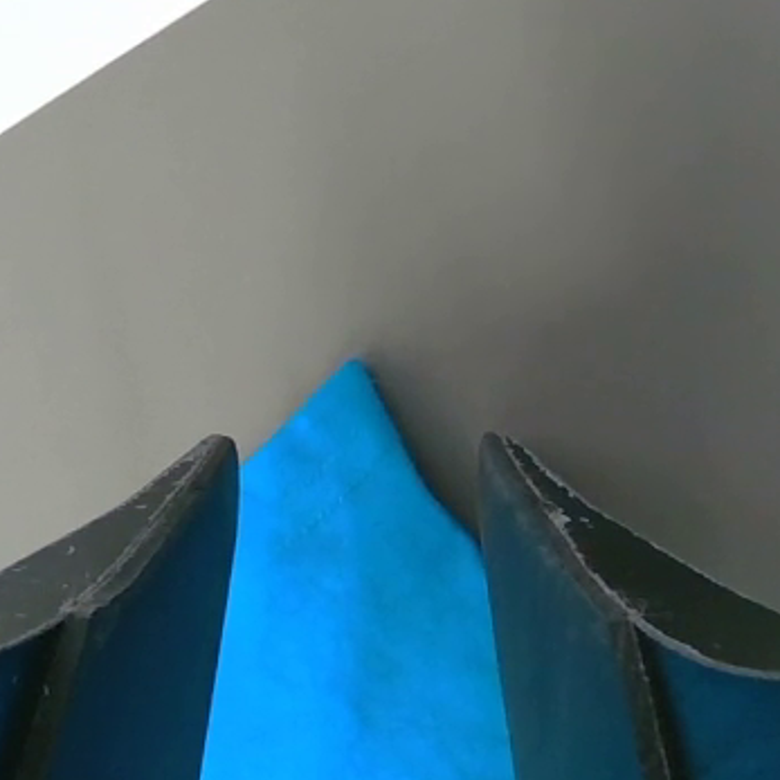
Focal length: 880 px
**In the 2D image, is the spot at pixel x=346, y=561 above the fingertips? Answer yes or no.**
no

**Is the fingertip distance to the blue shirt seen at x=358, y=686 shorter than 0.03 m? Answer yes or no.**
no

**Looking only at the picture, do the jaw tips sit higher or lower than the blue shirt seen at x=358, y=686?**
higher

